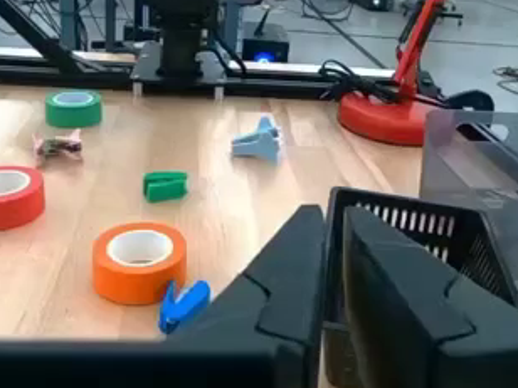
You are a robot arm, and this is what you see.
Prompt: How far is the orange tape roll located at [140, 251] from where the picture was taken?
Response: ~0.381m

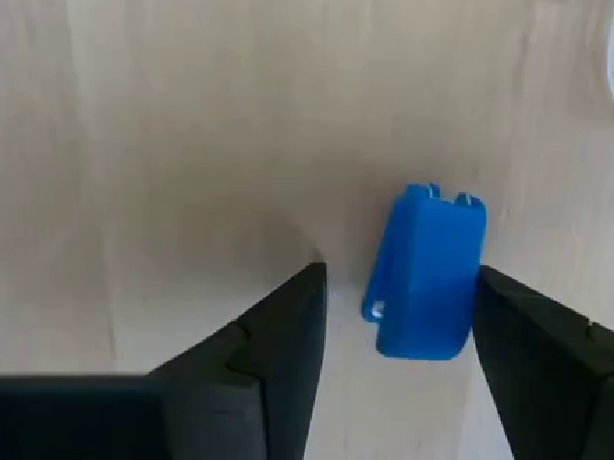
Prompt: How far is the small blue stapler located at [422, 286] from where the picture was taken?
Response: ~0.098m

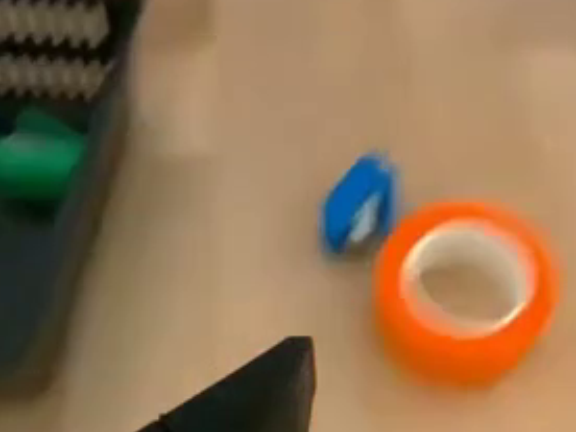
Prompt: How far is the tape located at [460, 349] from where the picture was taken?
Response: ~0.220m

